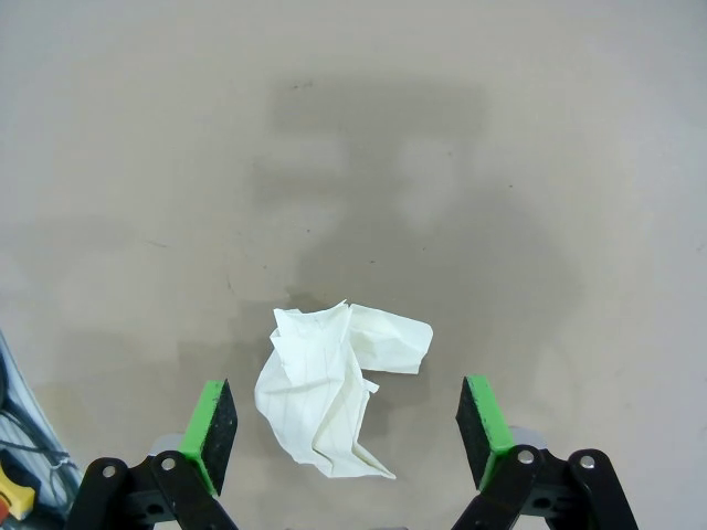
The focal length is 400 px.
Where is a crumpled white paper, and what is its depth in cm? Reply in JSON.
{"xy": [337, 381], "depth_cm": 12.9}
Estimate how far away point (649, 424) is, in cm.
16.7
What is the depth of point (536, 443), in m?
0.097
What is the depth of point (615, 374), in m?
0.159
